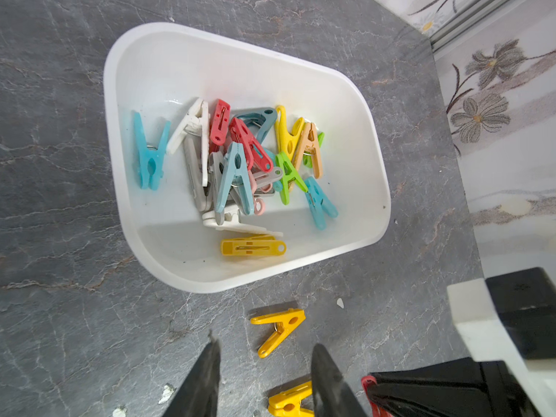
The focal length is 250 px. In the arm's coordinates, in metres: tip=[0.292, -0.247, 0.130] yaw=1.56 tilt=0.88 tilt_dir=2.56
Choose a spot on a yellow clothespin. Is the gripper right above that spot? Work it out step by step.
Yellow clothespin: at (288, 319)
Going straight down, the gripper lands at: (180, 316)
Gap right in the image ~ 0.094 m
Gap up in the image ~ -0.009 m
Image right, in the arm's axes = (cos(yaw), sin(yaw)) = (cos(1.56), sin(1.56)) = (0.011, 1.000)
Image up, in the arm's axes = (-sin(yaw), cos(yaw)) = (-1.000, 0.011)
Move = gap right * image right + gap up * image up = 0.094 * (0.011, 1.000) + (-0.009) * (-1.000, 0.011) = (0.010, 0.094) m
New position = tip + move = (0.292, -0.247) + (0.010, 0.094) = (0.302, -0.153) m
Distance to move = sqrt(0.010**2 + 0.094**2) = 0.095 m
Lined up (within 0.02 m)? 0.095 >= 0.02, so no
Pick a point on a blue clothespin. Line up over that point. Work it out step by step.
Blue clothespin: at (151, 155)
Going straight down, the gripper lands at: (180, 316)
Gap right in the image ~ -0.034 m
Gap up in the image ~ 0.111 m
Image right, in the arm's axes = (cos(yaw), sin(yaw)) = (cos(1.56), sin(1.56)) = (0.011, 1.000)
Image up, in the arm's axes = (-sin(yaw), cos(yaw)) = (-1.000, 0.011)
Move = gap right * image right + gap up * image up = -0.034 * (0.011, 1.000) + 0.111 * (-1.000, 0.011) = (-0.111, -0.033) m
New position = tip + move = (0.292, -0.247) + (-0.111, -0.033) = (0.181, -0.280) m
Distance to move = sqrt((-0.111)**2 + (-0.033)**2) = 0.116 m
Already lined up (within 0.02 m)? 0.116 >= 0.02, so no
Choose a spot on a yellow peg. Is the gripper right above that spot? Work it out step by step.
Yellow peg: at (288, 140)
Going straight down, the gripper lands at: (180, 316)
Gap right in the image ~ 0.093 m
Gap up in the image ~ 0.158 m
Image right, in the arm's axes = (cos(yaw), sin(yaw)) = (cos(1.56), sin(1.56)) = (0.011, 1.000)
Image up, in the arm's axes = (-sin(yaw), cos(yaw)) = (-1.000, 0.011)
Move = gap right * image right + gap up * image up = 0.093 * (0.011, 1.000) + 0.158 * (-1.000, 0.011) = (-0.157, 0.095) m
New position = tip + move = (0.292, -0.247) + (-0.157, 0.095) = (0.135, -0.152) m
Distance to move = sqrt((-0.157)**2 + 0.095**2) = 0.184 m
Lined up (within 0.02 m)? 0.184 >= 0.02, so no
